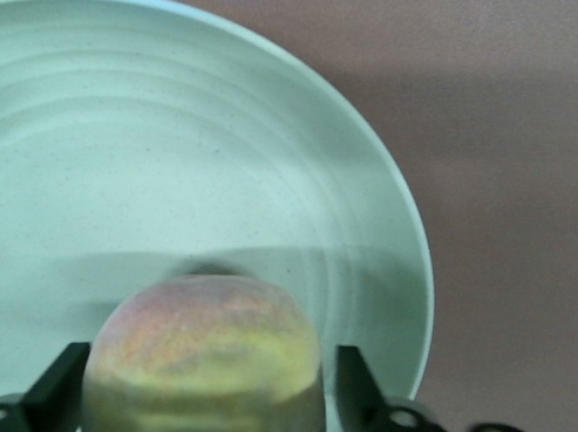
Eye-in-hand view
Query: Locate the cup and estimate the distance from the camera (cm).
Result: cup not found
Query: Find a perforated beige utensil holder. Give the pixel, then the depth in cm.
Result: no perforated beige utensil holder in this image
